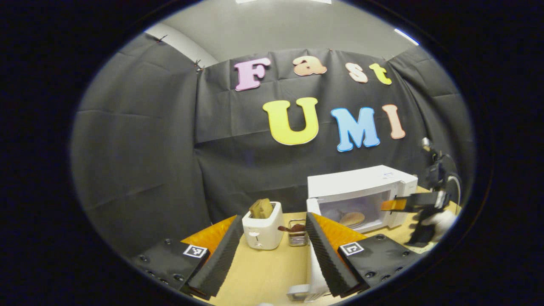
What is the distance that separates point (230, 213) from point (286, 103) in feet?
2.92

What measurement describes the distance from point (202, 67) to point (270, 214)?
62.36 inches

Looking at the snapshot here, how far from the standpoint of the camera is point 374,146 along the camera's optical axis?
73.7 cm

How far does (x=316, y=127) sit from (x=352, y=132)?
0.25 metres

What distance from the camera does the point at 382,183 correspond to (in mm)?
346

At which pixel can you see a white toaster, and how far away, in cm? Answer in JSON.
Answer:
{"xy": [262, 229], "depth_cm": 40.7}

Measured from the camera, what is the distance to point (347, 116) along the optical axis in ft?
2.53

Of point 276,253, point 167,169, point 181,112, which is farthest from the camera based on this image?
point 181,112

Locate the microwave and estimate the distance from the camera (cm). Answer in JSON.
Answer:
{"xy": [361, 187], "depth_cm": 37.2}

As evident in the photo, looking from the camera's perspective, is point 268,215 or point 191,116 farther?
point 191,116

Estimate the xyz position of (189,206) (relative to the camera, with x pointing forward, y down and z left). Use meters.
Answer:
(0.630, 0.341, 0.472)

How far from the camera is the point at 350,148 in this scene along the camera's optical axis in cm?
76.0

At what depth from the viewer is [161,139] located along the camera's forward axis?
1.826ft

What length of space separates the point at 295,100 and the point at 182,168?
851 millimetres

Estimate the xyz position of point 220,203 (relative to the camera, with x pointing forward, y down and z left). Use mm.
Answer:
(780, 355, 328)

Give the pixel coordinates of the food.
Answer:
(352, 219)

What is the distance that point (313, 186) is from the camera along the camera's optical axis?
50.1 cm

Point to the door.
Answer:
[316, 276]

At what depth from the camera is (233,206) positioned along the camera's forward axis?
775 mm

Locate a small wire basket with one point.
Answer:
(296, 236)

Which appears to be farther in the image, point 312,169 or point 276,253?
point 312,169

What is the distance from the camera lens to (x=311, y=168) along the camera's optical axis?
2.510ft
